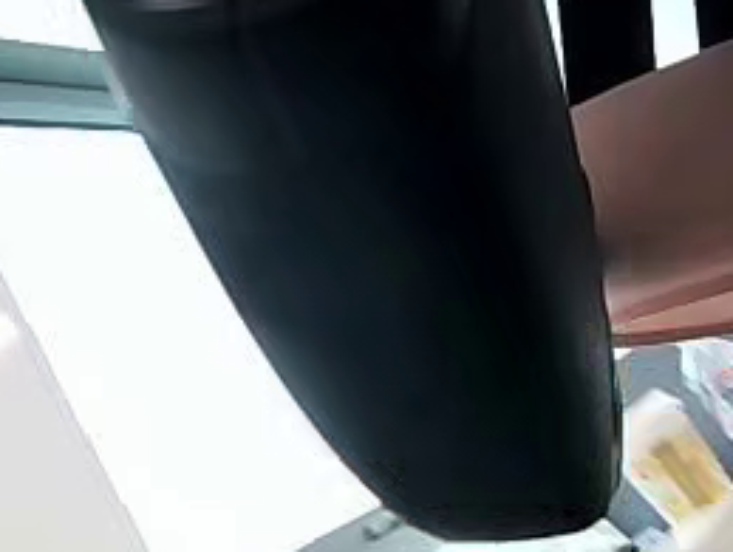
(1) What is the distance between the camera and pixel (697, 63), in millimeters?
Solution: 87 mm
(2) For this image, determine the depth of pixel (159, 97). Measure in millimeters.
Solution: 63 mm
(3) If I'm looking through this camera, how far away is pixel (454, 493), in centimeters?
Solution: 10.1 cm
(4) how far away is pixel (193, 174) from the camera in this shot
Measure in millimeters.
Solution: 66 mm
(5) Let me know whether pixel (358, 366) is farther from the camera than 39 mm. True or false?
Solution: true
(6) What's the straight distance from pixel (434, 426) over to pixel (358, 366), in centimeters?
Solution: 1.3 cm
